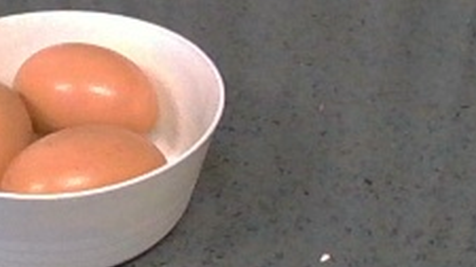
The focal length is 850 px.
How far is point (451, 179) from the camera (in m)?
0.323
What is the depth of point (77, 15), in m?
0.339
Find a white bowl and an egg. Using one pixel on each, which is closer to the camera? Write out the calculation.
White bowl: at (68, 234), depth ~ 25.6 cm
Egg: at (72, 85), depth ~ 31.1 cm
Depths: 25.6 < 31.1
Closer to the camera: white bowl
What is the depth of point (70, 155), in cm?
26.4
